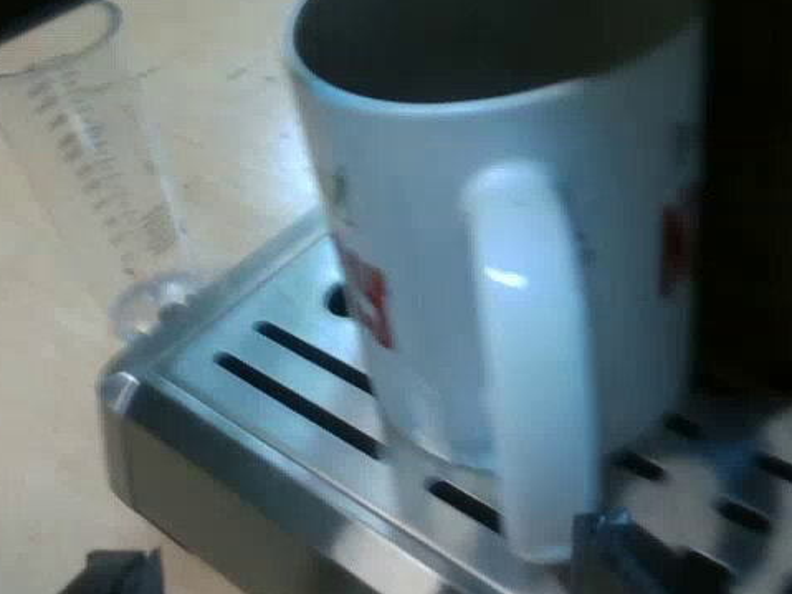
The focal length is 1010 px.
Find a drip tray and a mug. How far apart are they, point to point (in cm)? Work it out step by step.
Drip tray: pixel (243, 435), depth: about 25.9 cm
Mug: pixel (501, 113), depth: about 16.9 cm
Difference across the image: about 8.0 cm
Depth difference = 25.9 - 16.9 = 9.0 cm
Straight-line distance = sqrt(difference across the image^2 + depth difference^2) = sqrt(8.0^2 + 9.0^2) = 12.0 cm
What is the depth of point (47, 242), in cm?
44.3
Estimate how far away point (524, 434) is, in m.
0.170
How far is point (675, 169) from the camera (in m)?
0.192
